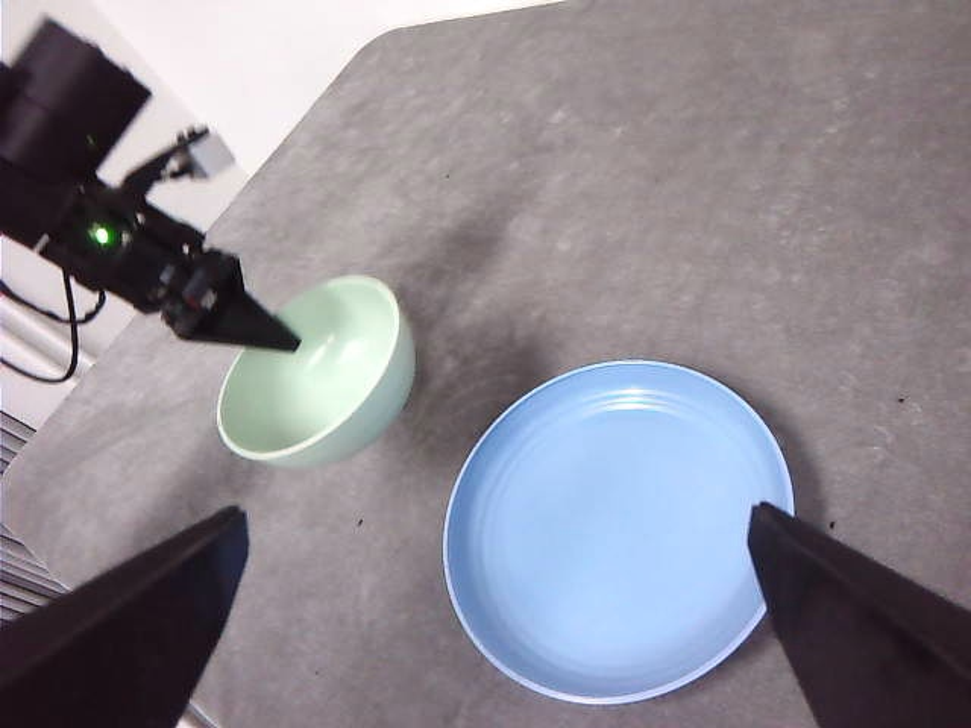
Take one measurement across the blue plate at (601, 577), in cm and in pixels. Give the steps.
Real size ≈ 19.7 cm
Edges: (566, 700), (661, 365)
Apparent size = sqrt((661 - 566)^2 + (700 - 365)^2) = 348 px
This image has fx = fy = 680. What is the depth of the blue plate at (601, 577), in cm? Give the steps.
Distance = focal length * real size / apparent size = 680 * 19.7 / 348 = 38.5 cm
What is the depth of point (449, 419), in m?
0.50
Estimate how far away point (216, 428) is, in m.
0.62
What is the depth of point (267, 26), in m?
1.07
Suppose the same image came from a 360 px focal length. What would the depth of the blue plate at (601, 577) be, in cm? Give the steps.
Distance = focal length * real size / apparent size = 360 * 19.7 / 348 = 20.4 cm
